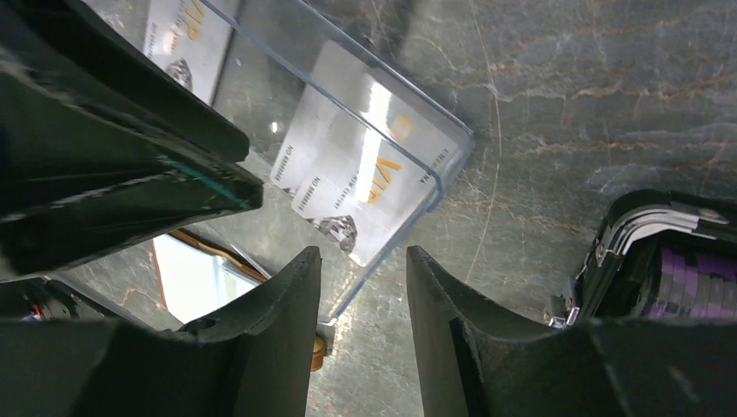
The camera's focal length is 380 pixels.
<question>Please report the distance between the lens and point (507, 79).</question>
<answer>15.3 centimetres</answer>
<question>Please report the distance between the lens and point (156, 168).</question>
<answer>12.0 centimetres</answer>
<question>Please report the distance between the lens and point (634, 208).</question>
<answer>12.4 centimetres</answer>
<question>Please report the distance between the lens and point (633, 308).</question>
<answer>13.4 centimetres</answer>
